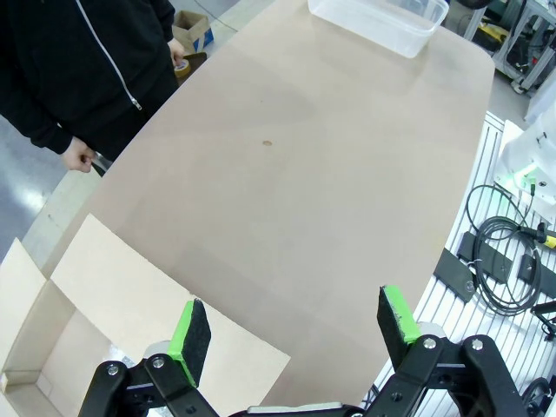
(1) Less than 45 inches between the lens and the spot at (289, 192)?
Solution: yes
(2) Which is at less depth: the spot at (280, 57) or the cardboard box at (131, 300)? Tell me briefly.
Solution: The cardboard box at (131, 300) is nearer the lens.
(3) What's the range from the camera to the spot at (287, 94)? Tell me briefly.
Solution: The depth is 23.2 inches.
(4) Check which of the spot at (40, 311) and the spot at (86, 87) is farther from the camera. Tell me briefly.
Solution: The spot at (86, 87) lies farther out.
(5) The spot at (322, 369) — depth? Tell me briefly.
Solution: Its depth is about 16.7 inches.
(6) Could you estimate how far the spot at (40, 286) is from the camera? Tell me briefly.
Solution: Close to 14.6 inches.
